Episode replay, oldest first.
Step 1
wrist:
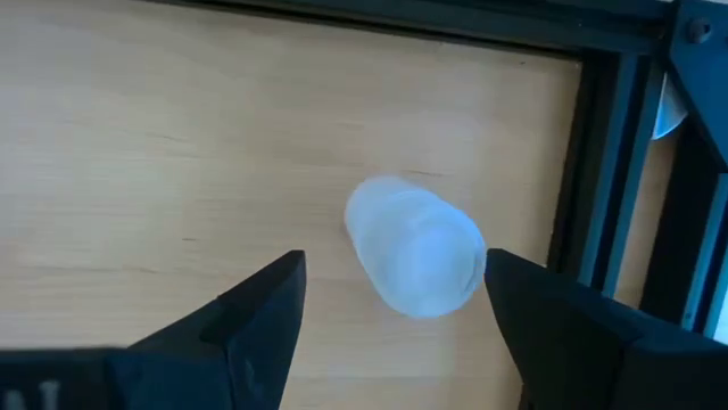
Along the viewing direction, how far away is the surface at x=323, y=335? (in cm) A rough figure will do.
I'd say 16 cm.

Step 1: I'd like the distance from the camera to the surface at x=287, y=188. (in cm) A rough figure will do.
About 15 cm.

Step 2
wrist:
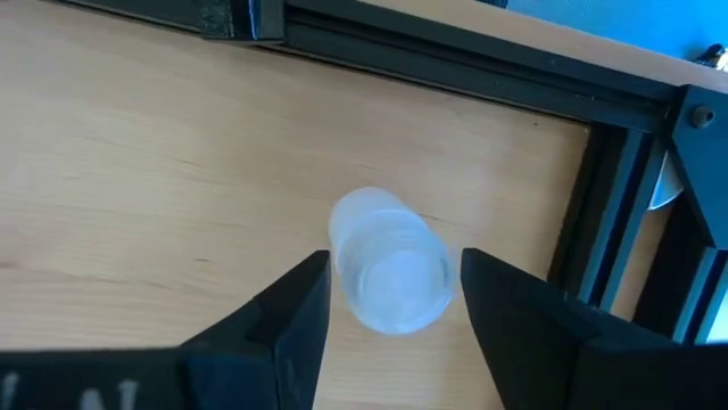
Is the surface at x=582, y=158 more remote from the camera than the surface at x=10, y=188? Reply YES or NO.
YES

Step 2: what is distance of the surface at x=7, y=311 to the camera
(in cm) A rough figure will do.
The surface at x=7, y=311 sits about 15 cm away.

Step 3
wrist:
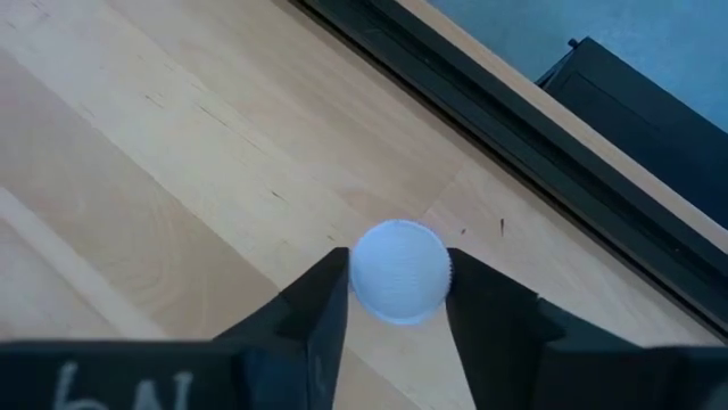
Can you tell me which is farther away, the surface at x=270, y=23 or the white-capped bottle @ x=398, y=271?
Probably the surface at x=270, y=23.

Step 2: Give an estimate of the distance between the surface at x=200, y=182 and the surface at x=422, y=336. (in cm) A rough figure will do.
About 12 cm apart.

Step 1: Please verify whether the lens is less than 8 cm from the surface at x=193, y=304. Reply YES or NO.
NO

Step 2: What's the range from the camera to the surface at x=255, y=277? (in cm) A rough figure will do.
Roughly 16 cm.

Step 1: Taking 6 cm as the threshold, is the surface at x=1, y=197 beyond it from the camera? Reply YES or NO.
YES

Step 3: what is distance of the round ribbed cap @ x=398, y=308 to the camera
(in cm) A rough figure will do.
Estimated at 9 cm.

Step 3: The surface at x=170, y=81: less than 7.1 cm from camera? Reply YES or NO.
NO

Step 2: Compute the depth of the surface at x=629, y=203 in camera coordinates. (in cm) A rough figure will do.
The surface at x=629, y=203 sits about 15 cm away.

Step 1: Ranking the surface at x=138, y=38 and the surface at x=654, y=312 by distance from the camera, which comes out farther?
The surface at x=654, y=312 is the farther one.

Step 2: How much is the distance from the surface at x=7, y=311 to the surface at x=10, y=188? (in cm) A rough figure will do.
I get 5 cm.

